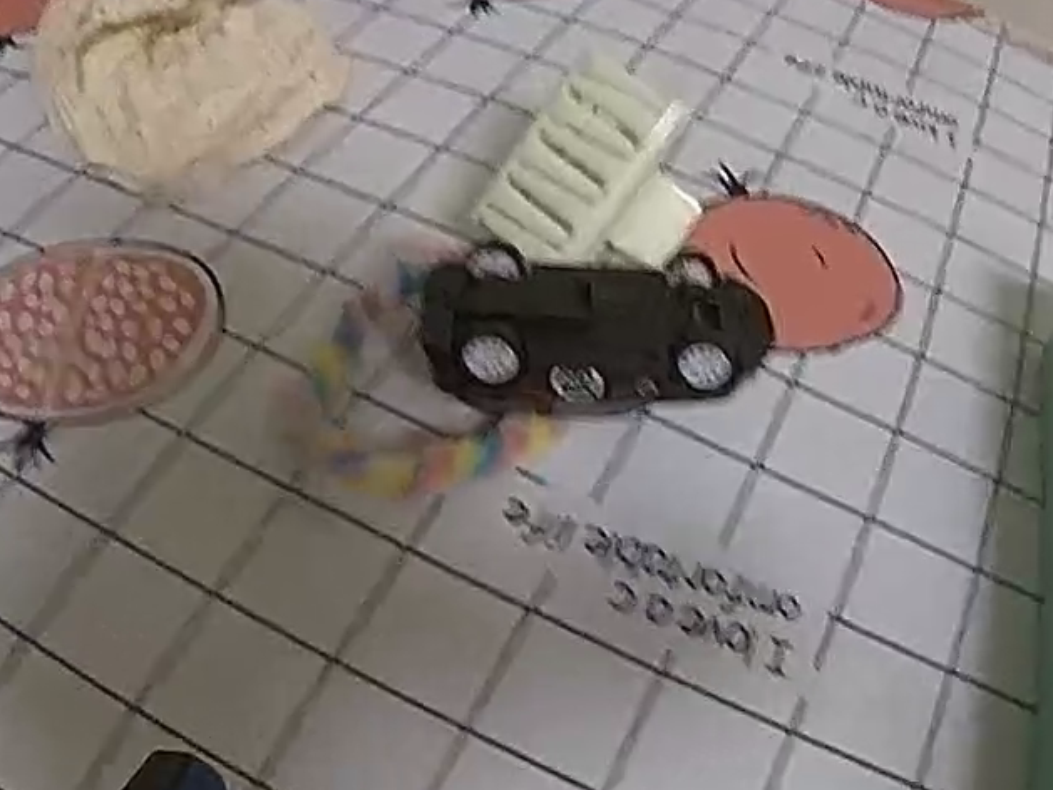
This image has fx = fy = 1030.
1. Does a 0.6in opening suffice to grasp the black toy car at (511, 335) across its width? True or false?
False.
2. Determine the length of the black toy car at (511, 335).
Approximately 2.9in.
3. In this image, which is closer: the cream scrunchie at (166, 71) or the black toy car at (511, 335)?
The black toy car.
